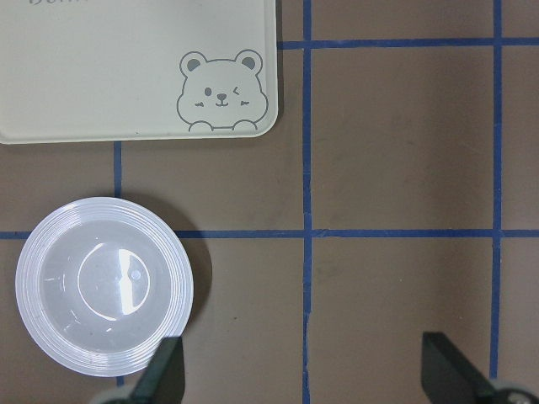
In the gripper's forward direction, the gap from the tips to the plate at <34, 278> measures 31.6 cm.
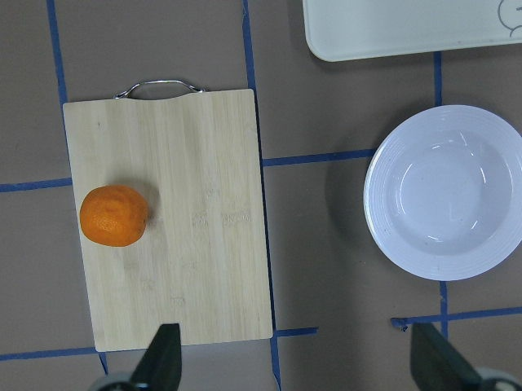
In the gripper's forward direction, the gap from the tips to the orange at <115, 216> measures 26.4 cm.
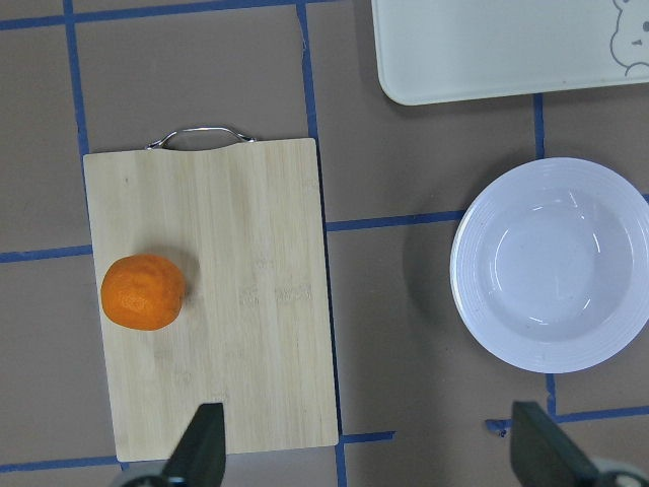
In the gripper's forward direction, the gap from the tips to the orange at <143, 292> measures 26.6 cm.
